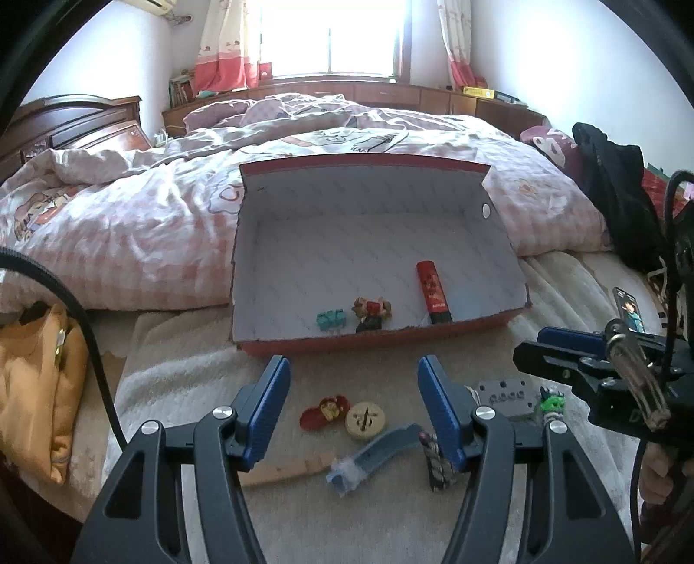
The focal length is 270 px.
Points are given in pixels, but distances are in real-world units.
dist pixel (390, 209) to pixel (161, 385) = 33 cm
pixel (370, 501) distance from viewpoint = 14 cm
larger camera distance pixel (390, 209) or pixel (537, 155) = pixel (537, 155)
deeper of pixel (523, 355) and pixel (397, 366) = pixel (397, 366)
